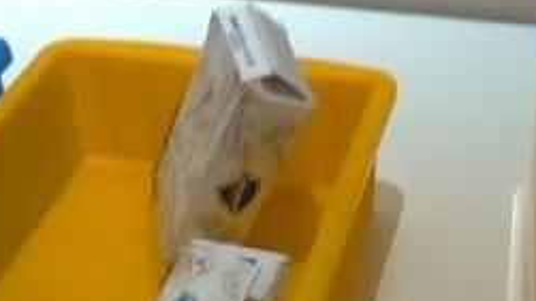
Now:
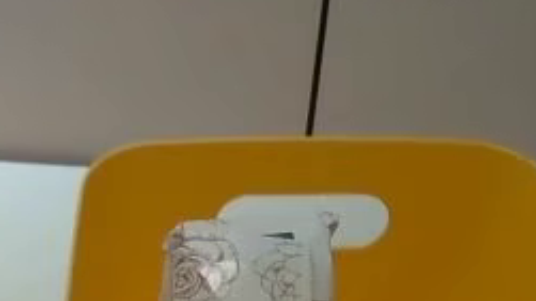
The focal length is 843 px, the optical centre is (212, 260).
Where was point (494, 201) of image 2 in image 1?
out of view
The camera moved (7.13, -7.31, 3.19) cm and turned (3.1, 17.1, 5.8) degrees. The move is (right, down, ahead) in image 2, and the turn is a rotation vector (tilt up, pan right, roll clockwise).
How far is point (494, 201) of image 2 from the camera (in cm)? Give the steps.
Match in image 1: out of view, so can't triangulate
Depth by eye ≈ 38.2 cm
